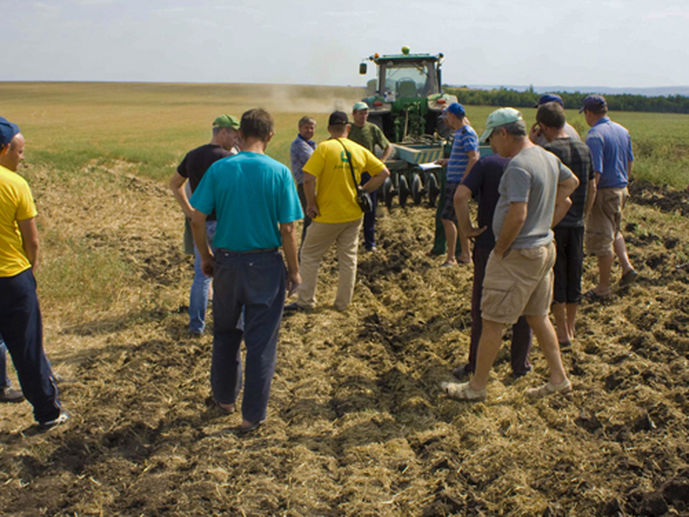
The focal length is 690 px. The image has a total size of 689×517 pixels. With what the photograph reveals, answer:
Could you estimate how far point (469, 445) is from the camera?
13.4 feet

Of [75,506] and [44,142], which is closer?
[75,506]

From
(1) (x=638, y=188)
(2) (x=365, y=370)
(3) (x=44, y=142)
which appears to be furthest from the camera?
(3) (x=44, y=142)

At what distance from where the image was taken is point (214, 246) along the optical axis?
409 centimetres

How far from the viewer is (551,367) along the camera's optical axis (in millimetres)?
4514

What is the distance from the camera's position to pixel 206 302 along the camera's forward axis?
594 cm

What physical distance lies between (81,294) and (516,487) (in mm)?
4877

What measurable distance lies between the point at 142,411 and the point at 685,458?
10.6 feet

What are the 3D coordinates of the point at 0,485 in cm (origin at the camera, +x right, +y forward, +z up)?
(-181, 371, -119)

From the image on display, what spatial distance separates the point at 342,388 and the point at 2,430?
2.19m

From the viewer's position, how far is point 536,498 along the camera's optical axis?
138 inches

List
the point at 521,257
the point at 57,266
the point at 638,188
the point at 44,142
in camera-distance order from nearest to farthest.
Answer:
the point at 521,257 < the point at 57,266 < the point at 638,188 < the point at 44,142

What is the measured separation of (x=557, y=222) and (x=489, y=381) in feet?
3.96

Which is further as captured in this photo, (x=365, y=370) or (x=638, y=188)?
(x=638, y=188)

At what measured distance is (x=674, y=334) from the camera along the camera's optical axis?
533 centimetres

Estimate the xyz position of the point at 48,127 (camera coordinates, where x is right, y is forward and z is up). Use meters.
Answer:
(-14.72, 33.75, 6.54)

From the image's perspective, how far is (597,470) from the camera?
3693 millimetres

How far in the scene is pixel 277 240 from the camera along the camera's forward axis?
4.10m

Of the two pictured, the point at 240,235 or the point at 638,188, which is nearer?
the point at 240,235

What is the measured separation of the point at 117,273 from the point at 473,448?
189 inches

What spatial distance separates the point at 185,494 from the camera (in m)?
3.60

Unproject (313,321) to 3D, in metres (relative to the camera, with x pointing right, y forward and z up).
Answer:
(-0.28, 6.34, -0.57)

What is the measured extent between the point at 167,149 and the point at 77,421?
19.1 m
